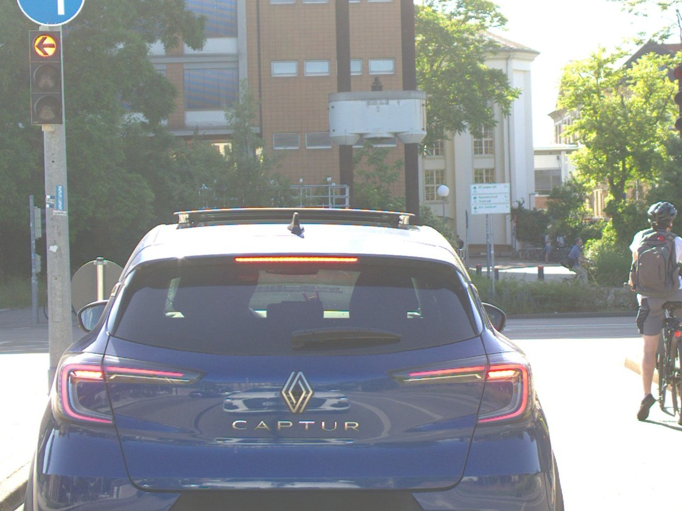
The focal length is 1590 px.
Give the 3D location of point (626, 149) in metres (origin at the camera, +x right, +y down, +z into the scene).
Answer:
(13.74, -5.06, 76.42)

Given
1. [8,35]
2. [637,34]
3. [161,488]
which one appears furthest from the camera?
[637,34]

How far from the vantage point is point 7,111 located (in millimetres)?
52234

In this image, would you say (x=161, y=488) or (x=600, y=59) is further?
(x=600, y=59)

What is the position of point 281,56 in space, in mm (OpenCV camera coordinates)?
(-2982, -9878, 79461)

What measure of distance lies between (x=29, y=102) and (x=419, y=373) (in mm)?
49408

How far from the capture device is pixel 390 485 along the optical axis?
4.84 meters

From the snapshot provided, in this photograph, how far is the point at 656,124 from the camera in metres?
75.4

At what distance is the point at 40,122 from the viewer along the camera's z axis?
52.8 metres

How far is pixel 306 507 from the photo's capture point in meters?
4.85

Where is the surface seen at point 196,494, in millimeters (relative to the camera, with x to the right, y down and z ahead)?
(-438, 719, 4824)

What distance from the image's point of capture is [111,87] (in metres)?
53.6

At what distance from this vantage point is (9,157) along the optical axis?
5092 cm

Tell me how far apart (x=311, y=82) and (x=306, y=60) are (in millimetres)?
1150

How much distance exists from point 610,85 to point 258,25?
1773cm

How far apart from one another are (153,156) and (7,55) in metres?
13.3

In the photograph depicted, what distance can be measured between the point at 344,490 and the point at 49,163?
4759 cm

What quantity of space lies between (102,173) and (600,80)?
104ft

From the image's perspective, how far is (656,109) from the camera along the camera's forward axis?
247 ft

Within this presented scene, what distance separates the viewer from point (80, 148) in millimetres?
52463

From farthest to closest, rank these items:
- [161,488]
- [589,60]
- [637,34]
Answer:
[589,60], [637,34], [161,488]

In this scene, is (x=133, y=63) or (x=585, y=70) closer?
(x=133, y=63)

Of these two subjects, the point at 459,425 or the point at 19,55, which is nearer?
the point at 459,425
